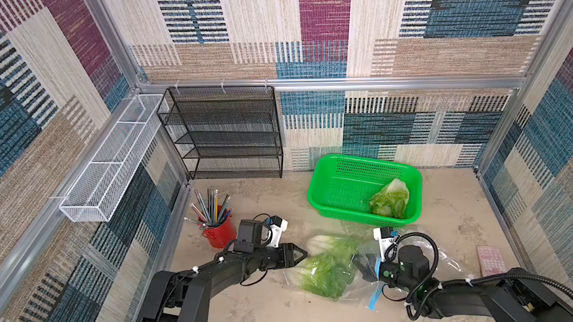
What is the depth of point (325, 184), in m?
1.152
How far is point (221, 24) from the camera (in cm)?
82.1
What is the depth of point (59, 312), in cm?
67.0
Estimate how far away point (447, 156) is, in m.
1.226
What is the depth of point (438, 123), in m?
1.107
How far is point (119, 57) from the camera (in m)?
0.855
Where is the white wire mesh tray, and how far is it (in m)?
(98, 191), 0.721 m
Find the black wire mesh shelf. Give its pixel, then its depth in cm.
(219, 131), 110.8 cm
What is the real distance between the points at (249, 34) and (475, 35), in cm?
62.8
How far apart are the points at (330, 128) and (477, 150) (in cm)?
58.5
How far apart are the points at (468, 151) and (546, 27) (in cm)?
45.3
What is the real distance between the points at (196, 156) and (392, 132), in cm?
73.7
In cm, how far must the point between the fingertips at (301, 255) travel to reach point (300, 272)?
6.6
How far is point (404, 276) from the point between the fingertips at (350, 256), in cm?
18.5
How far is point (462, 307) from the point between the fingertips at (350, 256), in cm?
34.4
